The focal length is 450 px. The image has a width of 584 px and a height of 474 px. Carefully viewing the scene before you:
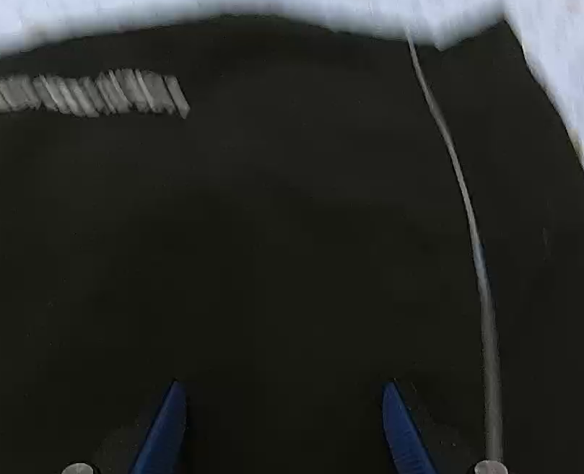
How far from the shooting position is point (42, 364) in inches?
5.59

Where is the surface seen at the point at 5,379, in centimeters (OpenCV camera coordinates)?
(-11.2, 5.3, 14.0)

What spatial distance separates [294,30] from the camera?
238mm

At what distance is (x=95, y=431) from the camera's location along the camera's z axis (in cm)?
13.1

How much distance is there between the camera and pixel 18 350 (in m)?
0.145

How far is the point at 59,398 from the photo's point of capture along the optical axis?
0.449 feet

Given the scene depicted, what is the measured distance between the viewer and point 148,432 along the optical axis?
0.096m

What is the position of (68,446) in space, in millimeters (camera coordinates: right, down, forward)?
(-79, 72, 128)

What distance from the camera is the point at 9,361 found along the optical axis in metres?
0.143

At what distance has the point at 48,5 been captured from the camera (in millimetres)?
393

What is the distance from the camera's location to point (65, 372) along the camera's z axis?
0.141 m
